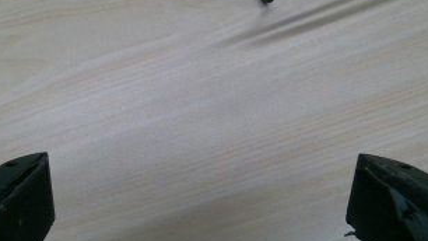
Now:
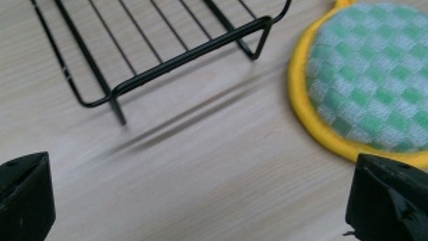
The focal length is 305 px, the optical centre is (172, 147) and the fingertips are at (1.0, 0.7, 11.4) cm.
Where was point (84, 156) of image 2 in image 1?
[216, 35]
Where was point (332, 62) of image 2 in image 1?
out of view
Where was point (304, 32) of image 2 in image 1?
out of view
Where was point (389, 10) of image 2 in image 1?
out of view
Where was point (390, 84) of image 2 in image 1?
out of view
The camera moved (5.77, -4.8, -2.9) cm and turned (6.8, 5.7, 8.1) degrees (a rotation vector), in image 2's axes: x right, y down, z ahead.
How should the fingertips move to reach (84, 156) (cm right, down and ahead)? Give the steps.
Match in image 1: (216, 35)
Lens distortion: small
With the camera's turn undone = (216, 35) rotated by (-6.8, -5.7, -8.1) degrees = (171, 72)
Disparity in x = 171 - 84 = 87 px
Pixels from centre = 171 - 172 = -1 px
Depth = (focal length · move right - pixels from centre · move ahead) / disparity = (305 · 5.77 - (-1) · (-2.9)) / 87 = (1759.85 - 2.9) / 87 = 1756.95 / 87 = 20.2 cm
Right of the camera = (x - centre x) · depth / focal length = (84 - 172) · 20.2 / 305 = -5.8 cm
Down from the camera = (y - centre y) · depth / focal length = (156 - 147) · 20.2 / 305 = 0.6 cm
Offset = (right, down, depth) - fingertips = (-5.8, 0.6, 20.2) - (1.0, 0.7, 11.4) = (-6.8, -0.1, 8.8) cm
Would the fingertips close on that exact spot? no
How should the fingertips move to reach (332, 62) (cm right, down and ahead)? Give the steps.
Match in image 1: out of view, so can't triangulate
Depth ≈ 18.6 cm
Right of the camera = (x - centre x) · depth / focal length = (332 - 172) · 18.6 / 305 = 9.8 cm
Down from the camera = (y - centre y) · depth / focal length = (62 - 147) · 18.6 / 305 = -5.2 cm
Offset = (right, down, depth) - fingertips = (9.8, -5.2, 18.6) - (1.0, 0.7, 11.4) = (8.8, -5.9, 7.2) cm
Would the fingertips close on that exact spot? no
